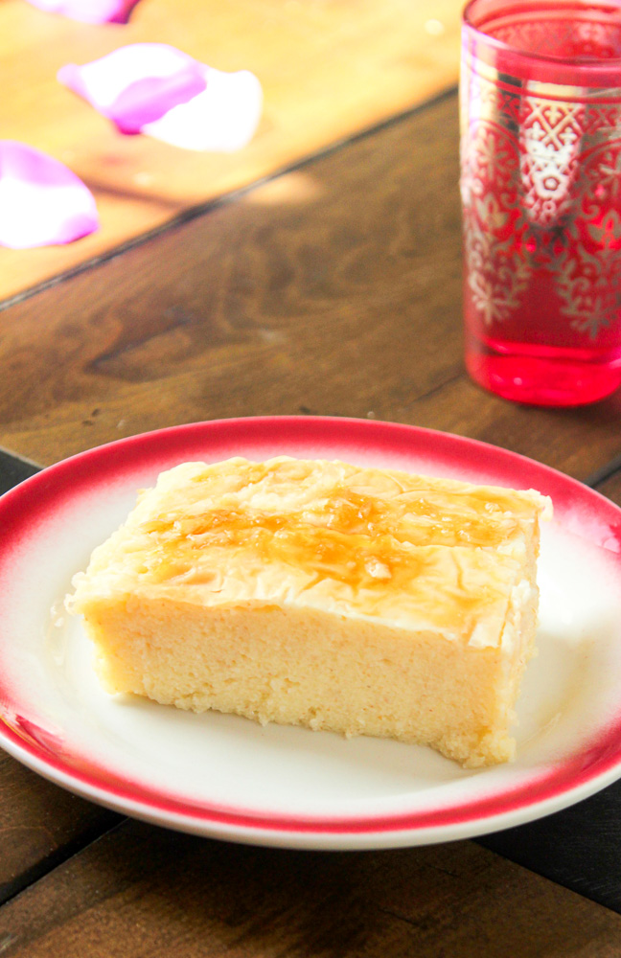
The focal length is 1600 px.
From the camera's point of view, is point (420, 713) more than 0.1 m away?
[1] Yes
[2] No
1
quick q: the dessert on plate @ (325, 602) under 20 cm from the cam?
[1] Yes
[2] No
2
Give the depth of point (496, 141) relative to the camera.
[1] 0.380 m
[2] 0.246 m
1
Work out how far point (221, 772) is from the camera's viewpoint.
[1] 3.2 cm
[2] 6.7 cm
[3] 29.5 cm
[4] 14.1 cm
3
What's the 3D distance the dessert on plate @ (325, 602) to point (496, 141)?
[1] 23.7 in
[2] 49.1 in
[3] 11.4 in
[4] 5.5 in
4
